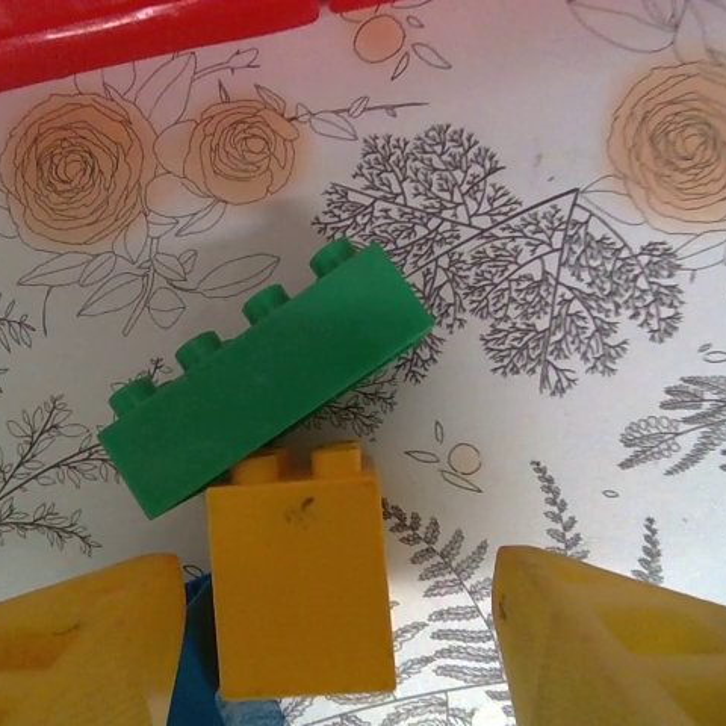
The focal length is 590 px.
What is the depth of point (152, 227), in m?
0.14
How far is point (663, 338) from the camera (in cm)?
13.4
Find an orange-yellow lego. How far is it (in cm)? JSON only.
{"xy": [300, 583], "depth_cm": 10.5}
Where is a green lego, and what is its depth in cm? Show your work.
Position in the image: (262, 378)
Endpoints: (116, 468), (402, 275)
Span in the image = sqrt((402 - 116)**2 + (468 - 275)**2) = 345 px
True span ~ 6.3 cm
Distance = focal length * true span / span in the image = 590 * 6.3 / 345 = 10.8 cm
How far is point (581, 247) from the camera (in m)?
0.14
